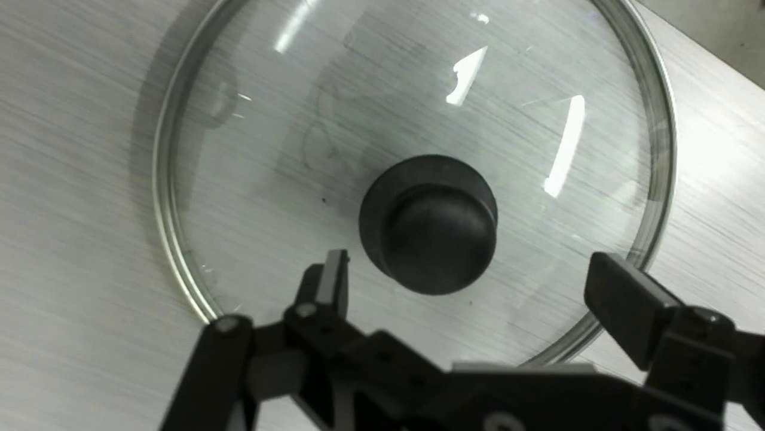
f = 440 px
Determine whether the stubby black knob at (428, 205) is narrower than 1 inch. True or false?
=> false
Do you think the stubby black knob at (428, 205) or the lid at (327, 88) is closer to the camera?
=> the stubby black knob
